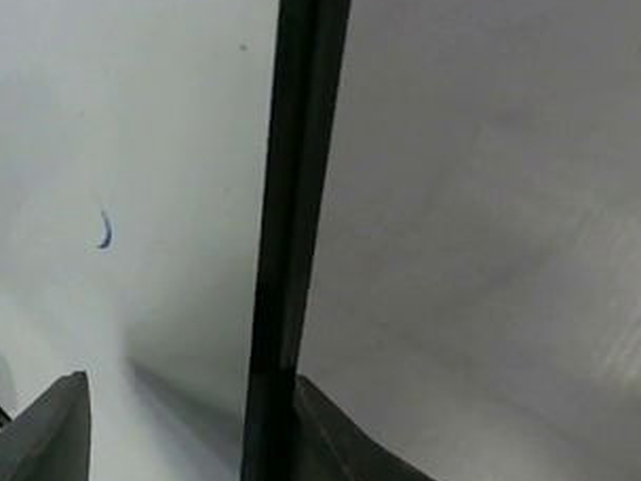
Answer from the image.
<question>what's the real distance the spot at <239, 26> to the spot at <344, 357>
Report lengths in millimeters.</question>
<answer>132 mm</answer>
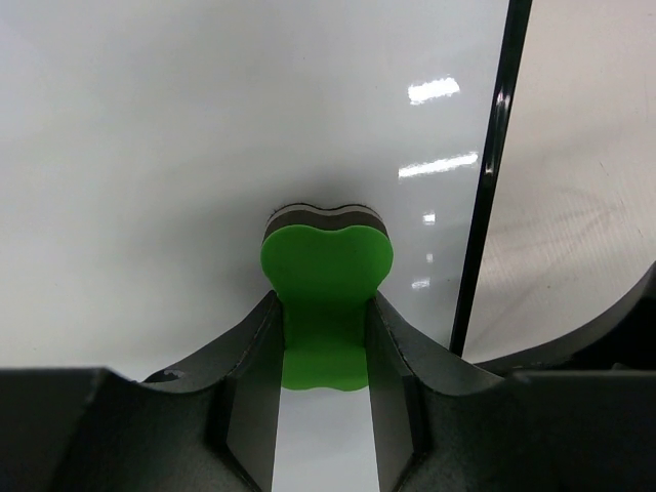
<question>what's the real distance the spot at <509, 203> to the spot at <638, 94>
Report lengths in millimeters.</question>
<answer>102 mm</answer>
